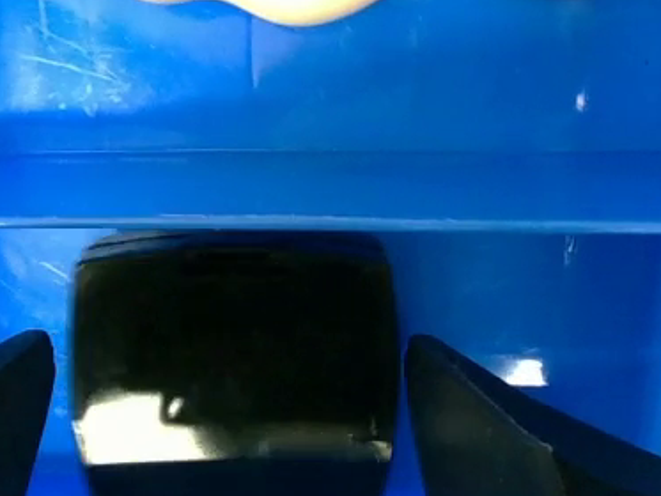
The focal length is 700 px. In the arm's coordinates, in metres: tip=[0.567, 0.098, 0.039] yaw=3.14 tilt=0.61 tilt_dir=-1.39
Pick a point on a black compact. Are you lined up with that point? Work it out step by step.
Black compact: pixel (234, 353)
Going straight down, the gripper lands at: (226, 348)
Error right in the image ≈ 0.004 m
Error up in the image ≈ 0.005 m
Image right, in the arm's axes = (cos(yaw), sin(yaw)) = (cos(3.14), sin(3.14)) = (-1.000, 0.002)
Image up, in the arm's axes = (-sin(yaw), cos(yaw)) = (-0.002, -1.000)
Move = error right × image right + error up × image up = 0.004 × (-1.000, 0.002) + 0.005 × (-0.002, -1.000) = (-0.004, -0.005) m
Goal = tip + move = (0.567, 0.098) + (-0.004, -0.005) = (0.563, 0.093) m
Length of the move = √((-0.004)² + (-0.005)²) = 0.006 m
Lined up (within 0.02 m)? 0.006 < 0.02, so yes
